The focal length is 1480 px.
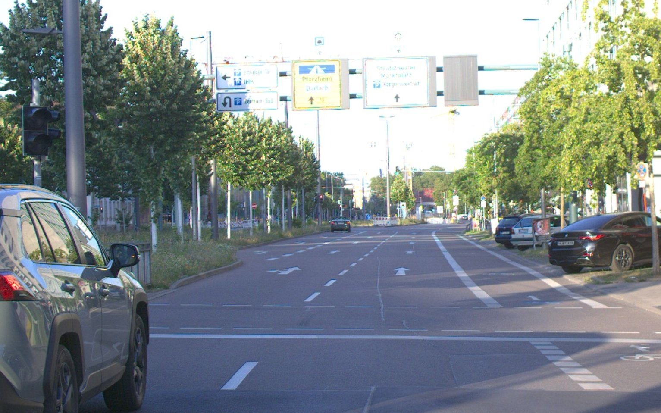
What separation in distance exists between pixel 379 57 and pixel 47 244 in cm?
4785

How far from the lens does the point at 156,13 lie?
43.6 metres

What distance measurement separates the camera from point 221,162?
2498 inches

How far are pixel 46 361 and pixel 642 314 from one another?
651 inches

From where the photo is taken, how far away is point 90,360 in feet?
29.4

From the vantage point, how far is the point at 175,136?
4309cm

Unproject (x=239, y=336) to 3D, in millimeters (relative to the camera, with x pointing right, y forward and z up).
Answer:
(-1127, 18410, -1607)

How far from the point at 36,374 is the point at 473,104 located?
1916 inches

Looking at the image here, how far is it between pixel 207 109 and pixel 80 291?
35715mm

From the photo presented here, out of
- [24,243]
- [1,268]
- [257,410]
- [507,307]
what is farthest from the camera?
[507,307]

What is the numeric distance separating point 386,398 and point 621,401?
187 cm

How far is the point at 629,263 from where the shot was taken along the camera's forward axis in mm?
35834

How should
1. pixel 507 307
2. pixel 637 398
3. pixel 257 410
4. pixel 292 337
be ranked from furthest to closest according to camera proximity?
1. pixel 507 307
2. pixel 292 337
3. pixel 637 398
4. pixel 257 410

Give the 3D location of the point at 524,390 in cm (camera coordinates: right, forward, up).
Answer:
(167, 1267, -157)

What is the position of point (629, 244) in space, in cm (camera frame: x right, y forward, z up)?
(726, 3579, -91)

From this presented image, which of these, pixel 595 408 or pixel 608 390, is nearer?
pixel 595 408

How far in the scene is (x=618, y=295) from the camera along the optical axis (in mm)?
28033

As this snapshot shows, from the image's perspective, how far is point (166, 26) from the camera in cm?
4342

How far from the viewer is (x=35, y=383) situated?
7635 millimetres

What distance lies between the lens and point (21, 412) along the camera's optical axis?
754cm

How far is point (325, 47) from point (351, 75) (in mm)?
1519

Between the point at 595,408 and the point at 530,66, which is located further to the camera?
the point at 530,66

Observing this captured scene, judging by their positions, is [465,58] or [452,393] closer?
[452,393]
